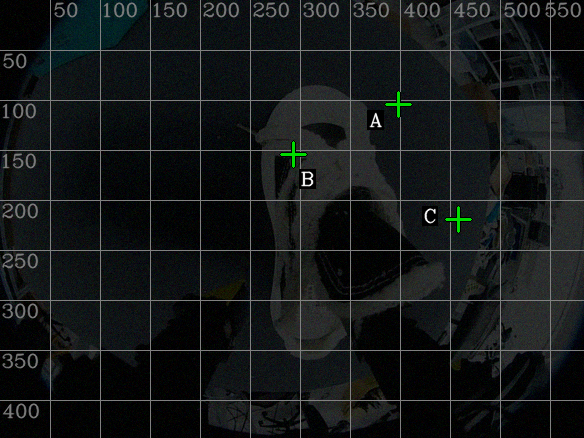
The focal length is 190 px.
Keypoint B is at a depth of 0.12 m.
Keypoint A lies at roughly 0.20 m from the camera.
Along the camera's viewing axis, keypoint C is 0.27 m out.
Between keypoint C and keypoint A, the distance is 0.25 m.
